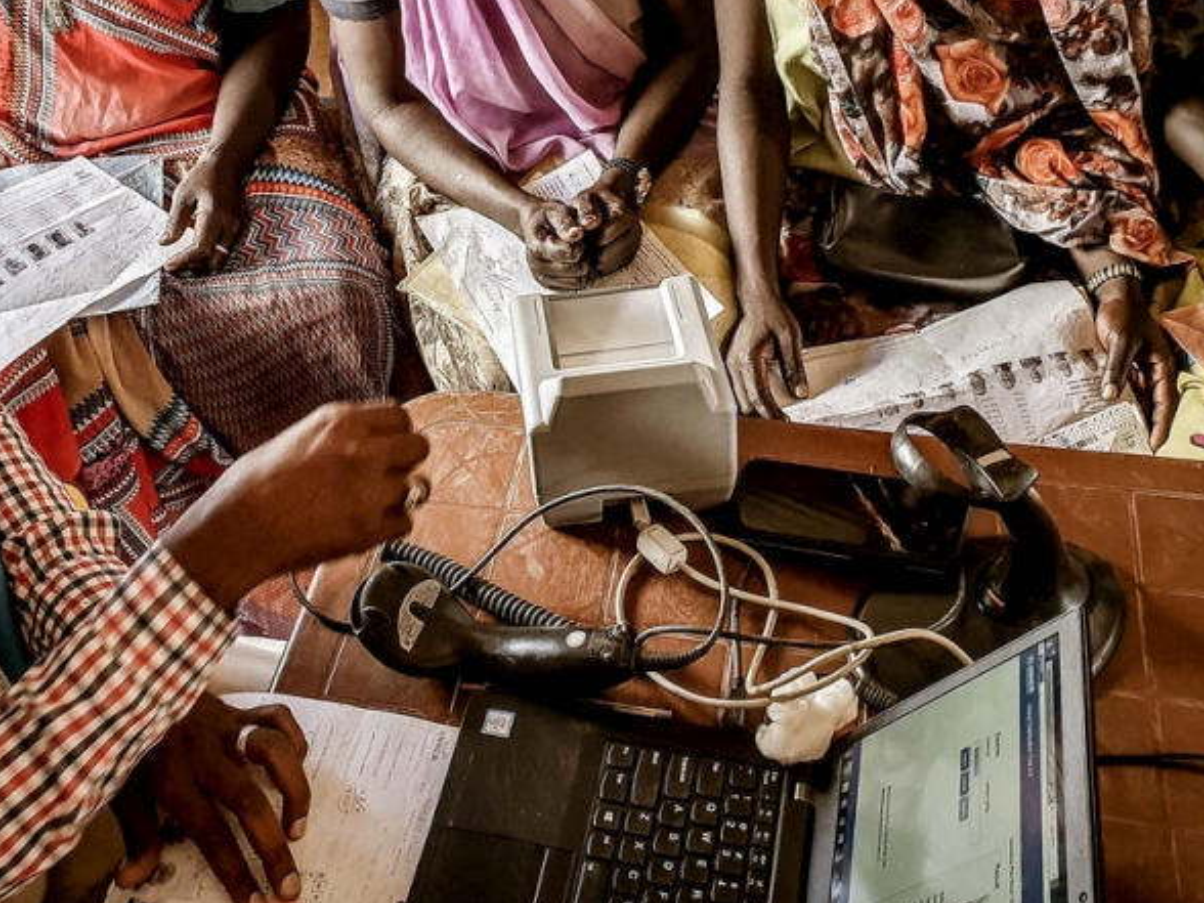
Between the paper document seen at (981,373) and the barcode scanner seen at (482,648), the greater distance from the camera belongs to the paper document.
